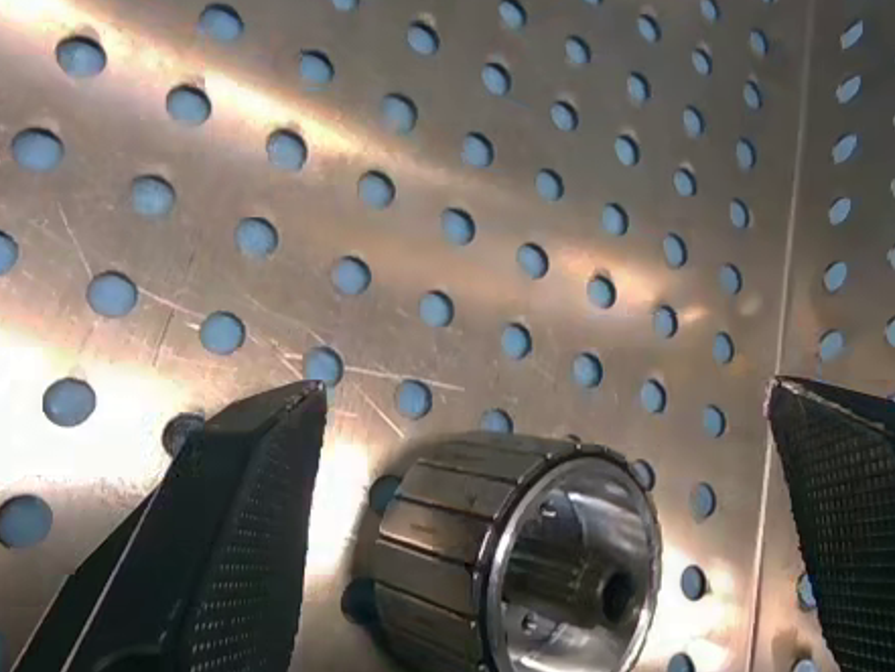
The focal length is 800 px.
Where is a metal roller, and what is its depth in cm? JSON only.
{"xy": [471, 573], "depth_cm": 10.5}
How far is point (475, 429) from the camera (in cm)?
14.1
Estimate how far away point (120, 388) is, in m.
0.117
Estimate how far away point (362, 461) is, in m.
0.133
